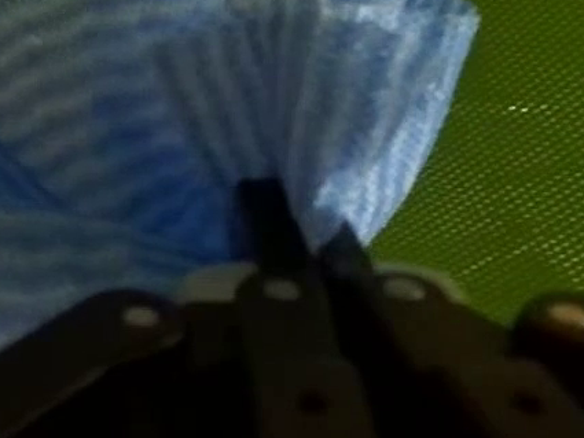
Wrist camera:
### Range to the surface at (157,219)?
0.165 metres

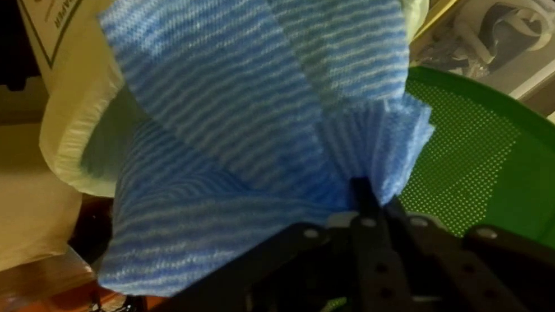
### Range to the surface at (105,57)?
0.203 metres

